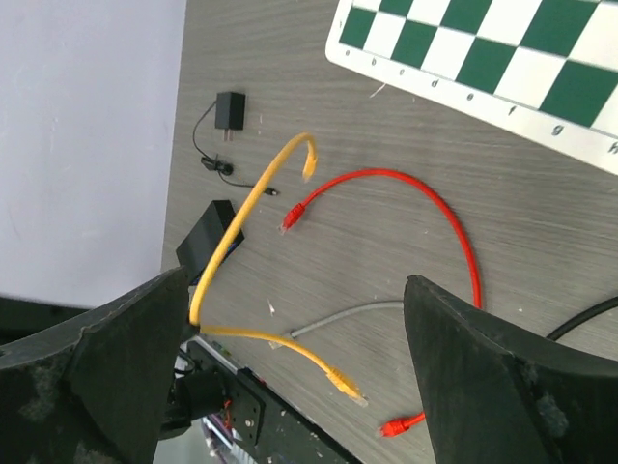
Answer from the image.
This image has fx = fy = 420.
Prompt: What's the distance from my viewpoint to point (554, 43)? Report lengths in mm. Leave out the unit.
Response: 297

Prompt: farther from camera: point (545, 443) than point (141, 310)?
Response: No

Prompt: How far off is point (195, 153) from whoever took this picture? Report lengths in mm. Leave out the unit.
Response: 665

Prompt: depth from camera for point (105, 26)
Report lengths in mm. Leave out the unit.
Response: 670

Prompt: Camera-wise, point (503, 44) or point (201, 225), which is closer?
Response: point (503, 44)

Prompt: need distance point (503, 44) to point (554, 43)
Report lengths in mm. Leave out the unit.
Response: 37

